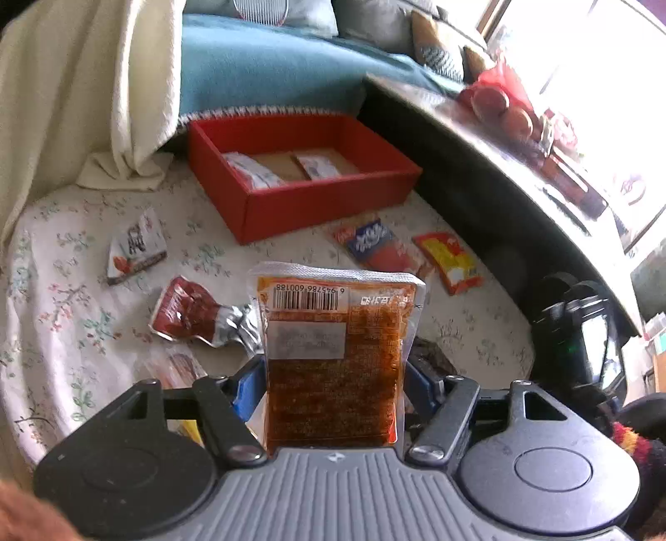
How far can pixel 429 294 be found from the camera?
0.368 meters

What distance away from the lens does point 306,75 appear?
396 millimetres

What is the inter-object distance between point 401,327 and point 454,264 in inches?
11.59

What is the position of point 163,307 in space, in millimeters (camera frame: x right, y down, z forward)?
(-135, 14, 219)

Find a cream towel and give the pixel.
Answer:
[83,92]

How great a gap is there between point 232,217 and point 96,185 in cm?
19.7

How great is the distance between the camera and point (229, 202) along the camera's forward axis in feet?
0.972

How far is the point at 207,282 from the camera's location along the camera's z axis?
269 mm

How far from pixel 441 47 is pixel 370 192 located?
4.124 feet

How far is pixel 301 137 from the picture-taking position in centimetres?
45.4

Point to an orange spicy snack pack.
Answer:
(333,353)

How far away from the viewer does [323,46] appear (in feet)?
1.738

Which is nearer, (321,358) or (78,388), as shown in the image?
(321,358)

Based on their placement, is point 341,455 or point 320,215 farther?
point 320,215

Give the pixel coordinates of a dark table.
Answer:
(478, 137)

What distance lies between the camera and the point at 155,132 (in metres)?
0.270

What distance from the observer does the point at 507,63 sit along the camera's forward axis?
571 mm

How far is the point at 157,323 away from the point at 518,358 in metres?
0.427

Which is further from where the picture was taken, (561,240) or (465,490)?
(561,240)

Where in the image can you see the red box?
[324, 199]

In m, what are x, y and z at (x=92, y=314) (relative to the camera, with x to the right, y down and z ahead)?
(-0.205, 0.021, 0.204)
